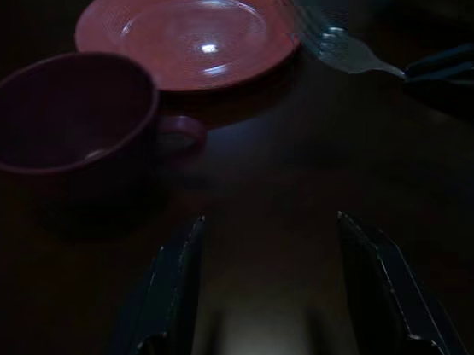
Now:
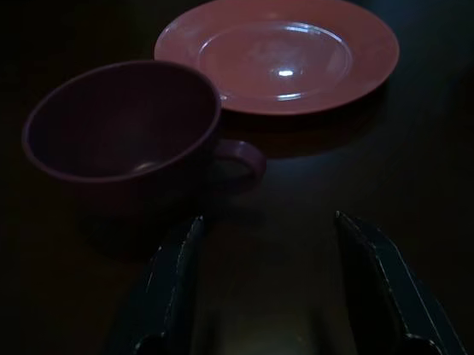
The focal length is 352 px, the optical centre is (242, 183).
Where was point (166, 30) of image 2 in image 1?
[83, 18]
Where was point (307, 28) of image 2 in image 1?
[220, 2]
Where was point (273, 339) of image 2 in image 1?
[238, 277]
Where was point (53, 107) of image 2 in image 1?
out of view
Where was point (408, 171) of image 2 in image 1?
[327, 122]
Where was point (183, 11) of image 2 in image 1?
out of view
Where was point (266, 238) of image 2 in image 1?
[217, 198]
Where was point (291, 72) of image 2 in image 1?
[214, 47]
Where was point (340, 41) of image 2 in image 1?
[253, 11]
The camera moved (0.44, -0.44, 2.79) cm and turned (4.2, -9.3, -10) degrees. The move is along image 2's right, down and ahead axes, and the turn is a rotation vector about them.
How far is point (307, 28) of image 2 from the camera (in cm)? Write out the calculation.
Match in image 1: (220, 2)
Lens distortion: small
With the camera's turn undone = (220, 2) rotated by (-4.2, 9.3, 10) degrees = (306, 36)
Parallax in y = 36 − 28 = 8 px, too small to triangulate
Estimated depth ≈ 35.6 cm
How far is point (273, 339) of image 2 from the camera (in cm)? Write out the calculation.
Match in image 1: (238, 277)
Lens distortion: small
With the camera's turn undone = (238, 277) rotated by (-4.2, 9.3, 10) degrees = (277, 309)
Parallax in y = 309 − 339 = -30 px
Pixels from centre = 309 − 183 = 126 px
Depth = (focal length × move down − pixels from centre × move ahead) ÷ parallax = (352 × (-0.44) − 126 × 2.79) ÷ (-30) = (-154.88 − 351.54) ÷ (-30) = -506.42 ÷ (-30) = 16.9 cm
